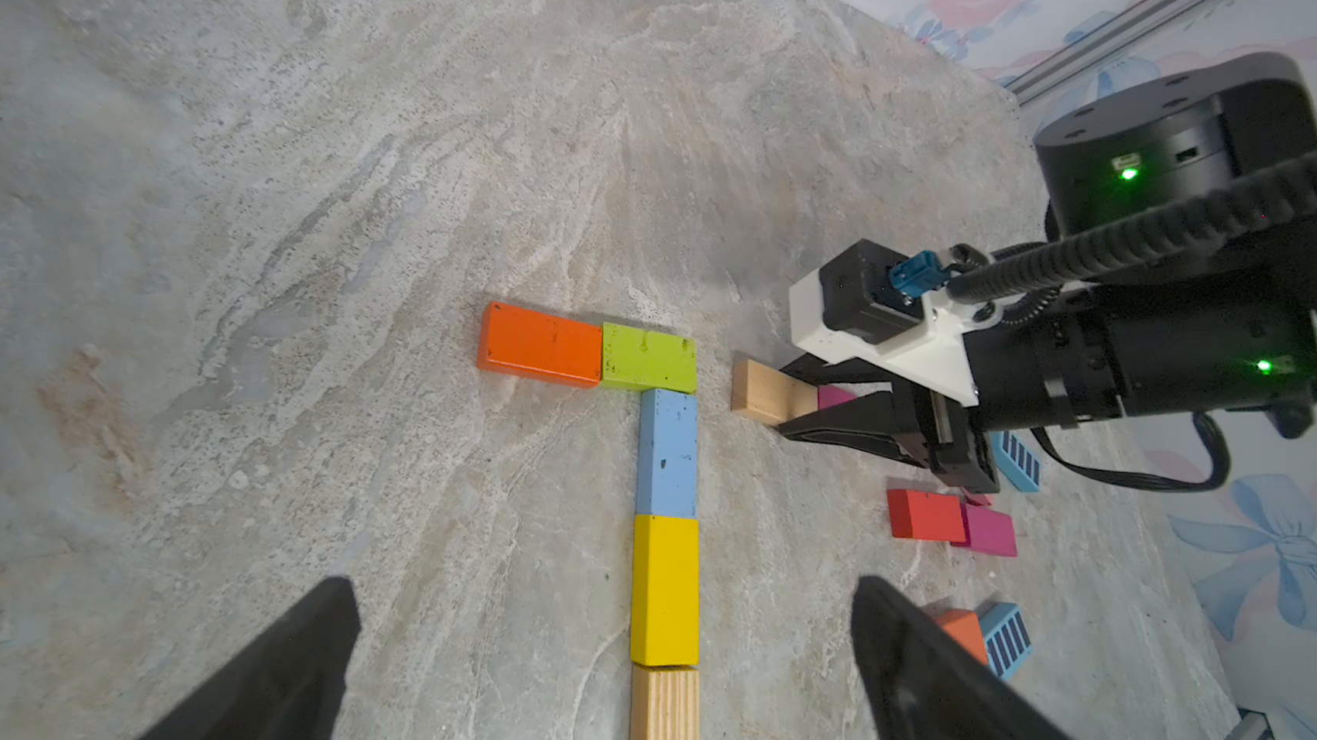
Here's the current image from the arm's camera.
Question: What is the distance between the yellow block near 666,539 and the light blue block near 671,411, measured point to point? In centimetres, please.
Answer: 5.9

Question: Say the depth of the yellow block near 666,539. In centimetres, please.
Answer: 25.5

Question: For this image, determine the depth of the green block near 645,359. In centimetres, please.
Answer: 27.8

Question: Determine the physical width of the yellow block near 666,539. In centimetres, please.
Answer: 3.3

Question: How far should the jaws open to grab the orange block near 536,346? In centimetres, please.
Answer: 3.0

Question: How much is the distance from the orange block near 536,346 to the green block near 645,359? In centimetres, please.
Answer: 6.1

